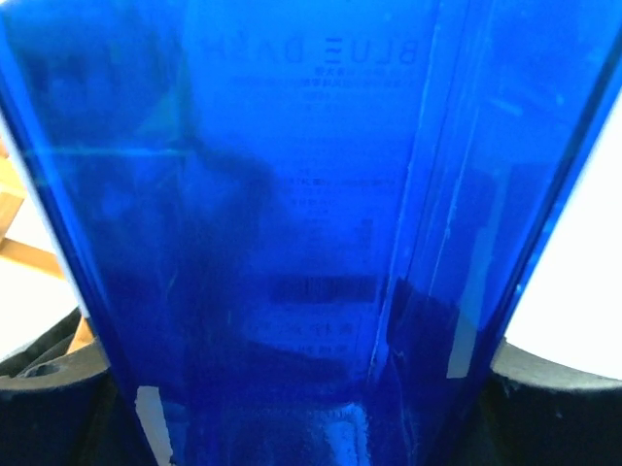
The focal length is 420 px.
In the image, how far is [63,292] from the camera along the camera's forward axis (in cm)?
57.7

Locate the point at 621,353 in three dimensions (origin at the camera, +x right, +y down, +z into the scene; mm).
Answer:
(192, 75, 260)

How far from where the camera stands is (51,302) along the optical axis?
1.855 feet

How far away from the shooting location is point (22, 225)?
1.280 ft

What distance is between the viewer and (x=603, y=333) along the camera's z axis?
0.26 m

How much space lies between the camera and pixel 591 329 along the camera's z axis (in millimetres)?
267

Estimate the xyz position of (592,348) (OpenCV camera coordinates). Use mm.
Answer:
(182, 74, 271)

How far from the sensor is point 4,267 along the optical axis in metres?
0.53

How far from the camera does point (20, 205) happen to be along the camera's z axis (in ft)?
1.23

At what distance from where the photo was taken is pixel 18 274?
53.9 cm

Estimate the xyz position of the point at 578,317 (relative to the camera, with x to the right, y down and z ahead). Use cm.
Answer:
(17.2, 5.5, 27.1)

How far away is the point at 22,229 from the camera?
1.271 feet
